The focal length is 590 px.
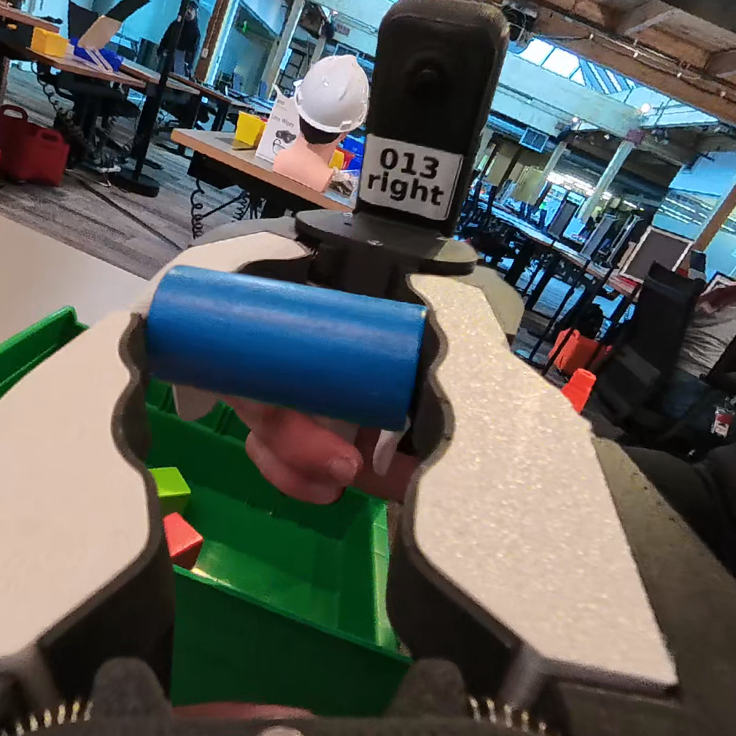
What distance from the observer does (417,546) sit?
7.4 centimetres

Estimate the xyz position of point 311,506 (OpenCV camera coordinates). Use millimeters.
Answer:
(-52, 113, 477)

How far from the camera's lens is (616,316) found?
4642mm

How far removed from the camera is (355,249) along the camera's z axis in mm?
216

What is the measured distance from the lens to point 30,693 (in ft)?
0.188

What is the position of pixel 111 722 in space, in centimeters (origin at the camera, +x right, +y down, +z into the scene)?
(-2.3, 3.1, 4.9)

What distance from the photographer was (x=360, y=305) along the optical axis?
130 millimetres

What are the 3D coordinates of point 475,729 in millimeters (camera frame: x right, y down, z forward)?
(9, 32, 54)

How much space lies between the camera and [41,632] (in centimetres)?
5.8

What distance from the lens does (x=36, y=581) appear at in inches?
2.49

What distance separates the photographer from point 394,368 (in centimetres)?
12.3

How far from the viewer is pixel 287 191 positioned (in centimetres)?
176.5
